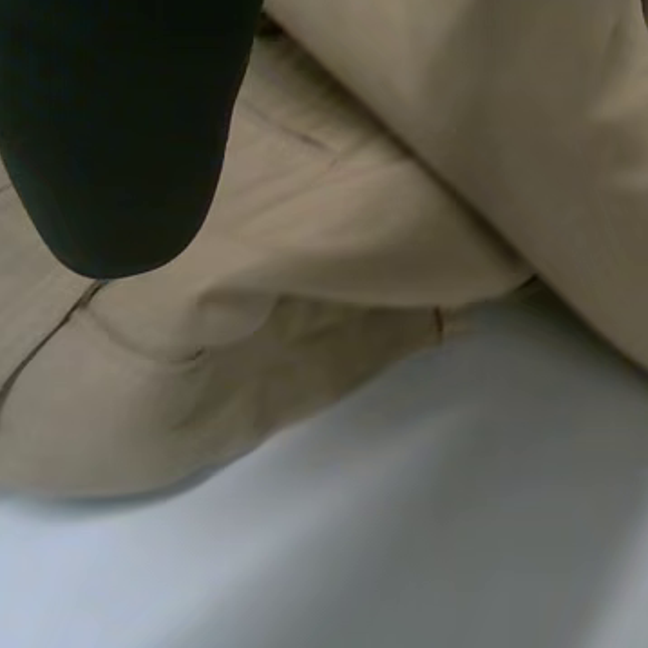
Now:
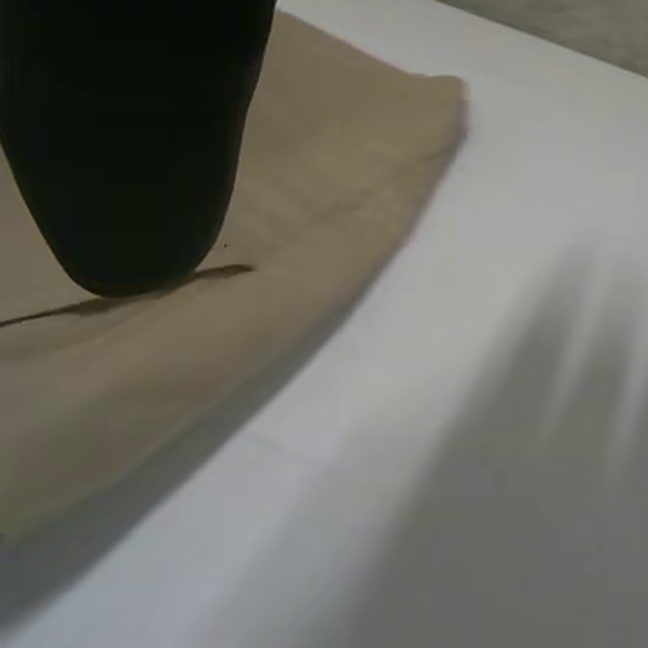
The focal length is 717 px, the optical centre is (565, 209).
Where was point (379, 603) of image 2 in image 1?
out of view
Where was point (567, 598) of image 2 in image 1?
out of view
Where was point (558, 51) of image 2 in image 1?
out of view
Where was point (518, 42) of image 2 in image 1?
out of view
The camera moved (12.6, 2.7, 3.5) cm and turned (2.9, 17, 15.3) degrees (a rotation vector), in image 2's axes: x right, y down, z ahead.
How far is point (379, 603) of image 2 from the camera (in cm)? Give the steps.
Match in image 1: out of view, so can't triangulate
Depth by eye ≈ 17.2 cm
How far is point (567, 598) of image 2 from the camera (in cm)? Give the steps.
Match in image 1: out of view, so can't triangulate
Depth by eye ≈ 18.7 cm
